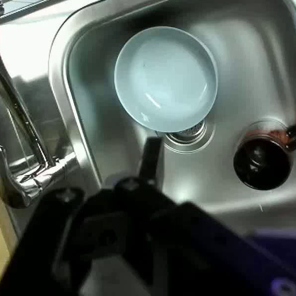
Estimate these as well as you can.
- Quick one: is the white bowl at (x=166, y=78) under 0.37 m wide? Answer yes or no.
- Yes.
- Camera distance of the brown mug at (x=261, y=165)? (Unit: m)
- Approximately 0.576 m.
